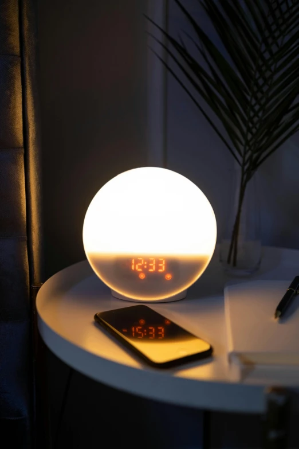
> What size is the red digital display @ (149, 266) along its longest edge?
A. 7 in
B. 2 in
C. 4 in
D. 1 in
B
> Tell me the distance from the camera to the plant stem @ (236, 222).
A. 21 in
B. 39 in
B
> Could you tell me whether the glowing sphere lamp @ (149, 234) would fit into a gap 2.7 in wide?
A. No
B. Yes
A
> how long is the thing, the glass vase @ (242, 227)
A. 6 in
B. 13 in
A
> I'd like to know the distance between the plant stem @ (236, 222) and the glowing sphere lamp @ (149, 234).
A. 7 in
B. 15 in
A
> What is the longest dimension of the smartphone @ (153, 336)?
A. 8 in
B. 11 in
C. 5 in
C
